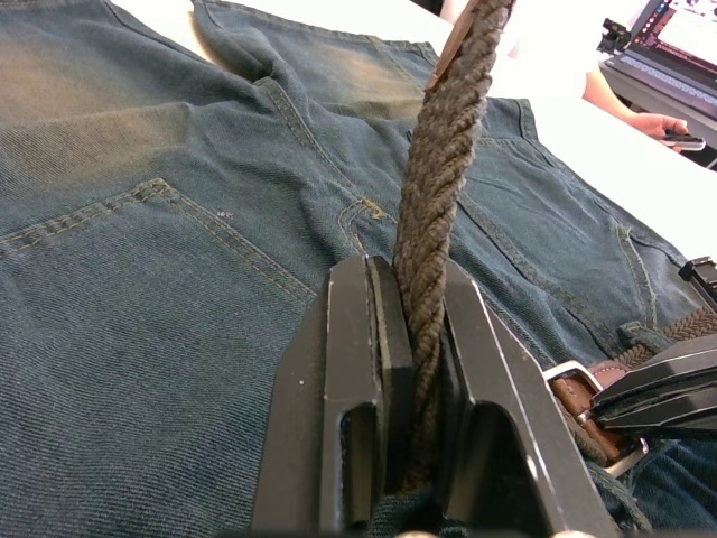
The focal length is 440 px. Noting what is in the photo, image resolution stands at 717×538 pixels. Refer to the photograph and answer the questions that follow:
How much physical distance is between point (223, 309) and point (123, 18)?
28.6 centimetres

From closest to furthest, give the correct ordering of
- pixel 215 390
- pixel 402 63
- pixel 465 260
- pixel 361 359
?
pixel 361 359
pixel 215 390
pixel 465 260
pixel 402 63

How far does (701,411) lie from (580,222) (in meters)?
0.211

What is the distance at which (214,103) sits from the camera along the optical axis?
28.2 centimetres

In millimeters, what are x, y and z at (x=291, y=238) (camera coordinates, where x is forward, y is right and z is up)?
(218, -31, 13)

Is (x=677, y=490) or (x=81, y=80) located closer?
(x=677, y=490)

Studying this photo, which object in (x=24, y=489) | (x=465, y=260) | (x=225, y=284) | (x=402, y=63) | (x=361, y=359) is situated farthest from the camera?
(x=402, y=63)

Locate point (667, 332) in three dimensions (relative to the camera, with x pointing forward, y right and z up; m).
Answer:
(0.251, 0.181, -0.039)

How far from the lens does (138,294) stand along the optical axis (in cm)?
17.1

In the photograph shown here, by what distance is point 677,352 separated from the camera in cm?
17.7

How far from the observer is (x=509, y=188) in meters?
0.343

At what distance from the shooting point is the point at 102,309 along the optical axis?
161 millimetres

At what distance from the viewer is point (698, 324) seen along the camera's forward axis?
0.245 meters

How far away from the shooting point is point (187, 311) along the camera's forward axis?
17.3 cm

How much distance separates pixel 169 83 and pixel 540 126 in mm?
402

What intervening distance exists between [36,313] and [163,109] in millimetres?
153

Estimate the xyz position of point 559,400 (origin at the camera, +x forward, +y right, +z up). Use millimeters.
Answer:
(181, 85, -56)

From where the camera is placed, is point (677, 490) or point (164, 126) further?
point (164, 126)

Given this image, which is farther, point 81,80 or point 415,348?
point 81,80

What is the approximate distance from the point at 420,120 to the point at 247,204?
161 mm

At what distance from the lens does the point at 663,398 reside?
0.167 m

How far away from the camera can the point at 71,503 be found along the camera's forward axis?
0.387ft

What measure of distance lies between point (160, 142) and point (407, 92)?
25.9 centimetres
